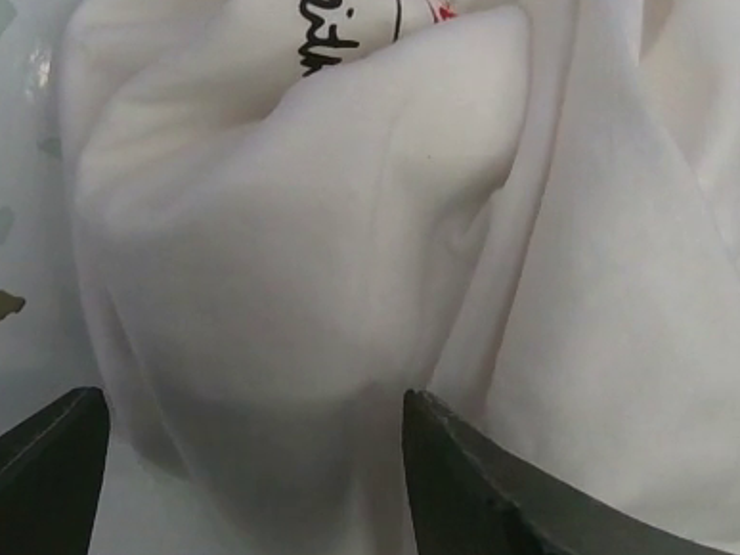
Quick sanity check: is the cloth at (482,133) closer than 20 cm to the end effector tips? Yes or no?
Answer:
Yes.
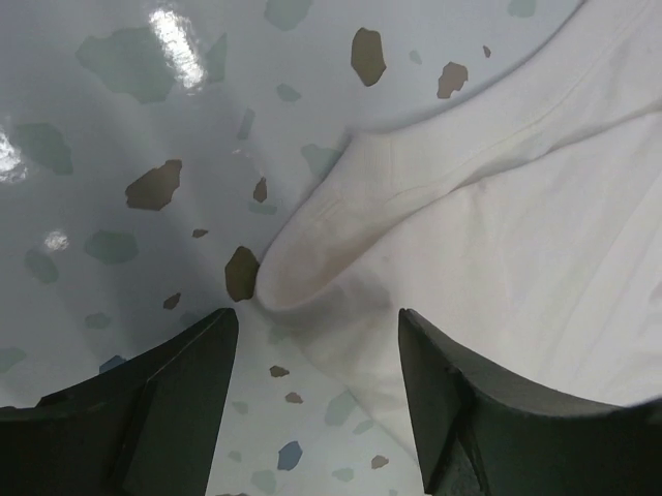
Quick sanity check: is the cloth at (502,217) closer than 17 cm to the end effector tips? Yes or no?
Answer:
Yes.
